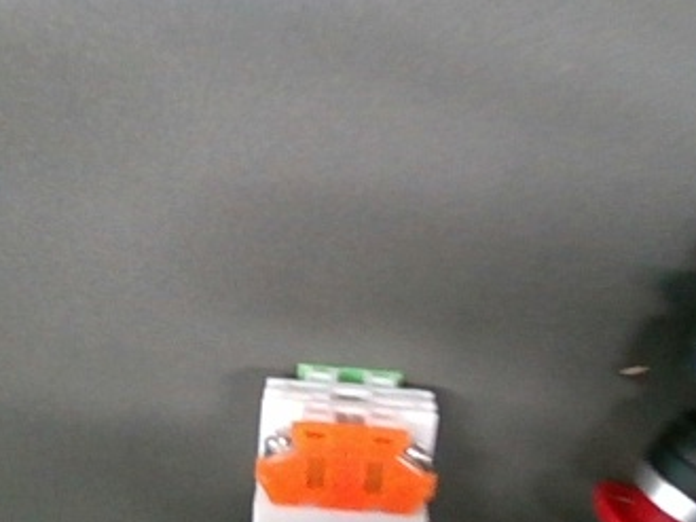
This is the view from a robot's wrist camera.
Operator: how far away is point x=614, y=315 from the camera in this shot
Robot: approximately 7.2in
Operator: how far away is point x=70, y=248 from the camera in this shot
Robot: approximately 7.1in
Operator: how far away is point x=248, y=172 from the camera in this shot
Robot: approximately 6.9in
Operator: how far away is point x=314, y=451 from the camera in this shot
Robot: approximately 6.3in
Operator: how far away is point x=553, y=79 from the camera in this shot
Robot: approximately 6.6in
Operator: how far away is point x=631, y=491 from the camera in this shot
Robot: approximately 7.1in
